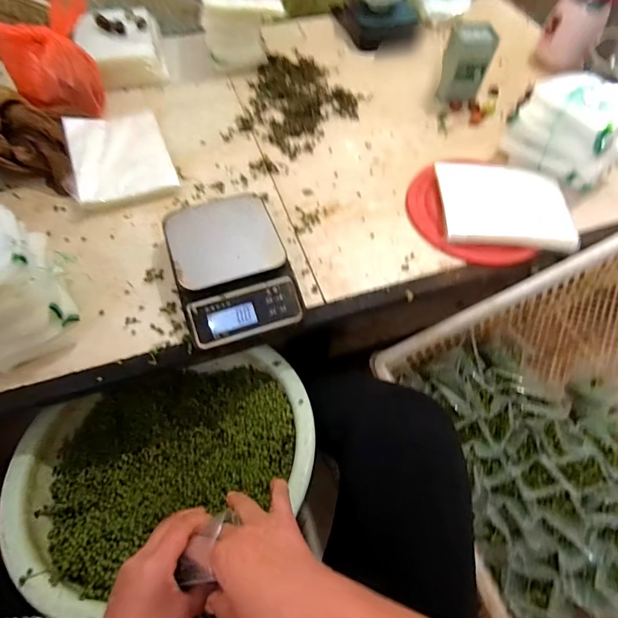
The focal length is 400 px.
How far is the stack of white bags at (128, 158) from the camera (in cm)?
67.1
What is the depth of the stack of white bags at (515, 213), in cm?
65.0
